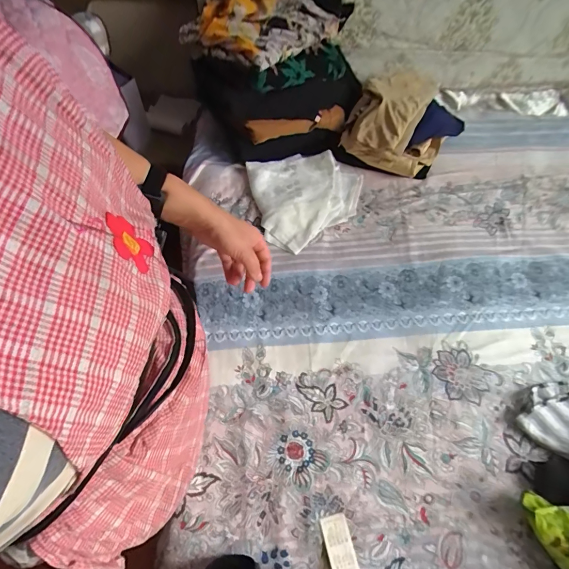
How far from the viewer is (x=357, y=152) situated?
0.913m

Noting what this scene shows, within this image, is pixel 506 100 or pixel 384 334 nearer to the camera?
pixel 384 334

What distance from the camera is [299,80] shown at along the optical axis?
33.84 inches

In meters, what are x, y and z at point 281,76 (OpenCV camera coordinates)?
(-0.006, -0.464, 0.820)

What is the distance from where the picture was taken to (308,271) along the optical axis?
2.623ft

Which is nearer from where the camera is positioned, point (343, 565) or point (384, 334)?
point (343, 565)

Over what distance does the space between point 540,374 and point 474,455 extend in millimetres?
214

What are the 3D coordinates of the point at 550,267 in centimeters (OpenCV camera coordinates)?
(57.1, -3.6, 79.1)

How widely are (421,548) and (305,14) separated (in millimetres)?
1080

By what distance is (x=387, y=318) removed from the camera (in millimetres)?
751

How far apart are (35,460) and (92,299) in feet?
0.286

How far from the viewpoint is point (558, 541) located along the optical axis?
521 mm

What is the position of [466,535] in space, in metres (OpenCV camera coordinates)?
(0.279, 0.385, 0.565)

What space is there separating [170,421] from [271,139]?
72.9 cm

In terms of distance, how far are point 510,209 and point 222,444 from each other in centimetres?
81.5

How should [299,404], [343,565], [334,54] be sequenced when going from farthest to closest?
[334,54], [299,404], [343,565]

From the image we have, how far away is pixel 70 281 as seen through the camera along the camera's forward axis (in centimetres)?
21.4

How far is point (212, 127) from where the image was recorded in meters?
0.935

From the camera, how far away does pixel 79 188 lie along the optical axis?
233 millimetres

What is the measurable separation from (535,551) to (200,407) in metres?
0.553

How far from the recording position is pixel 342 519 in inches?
22.86

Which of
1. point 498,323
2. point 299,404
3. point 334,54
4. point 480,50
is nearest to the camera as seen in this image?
point 299,404
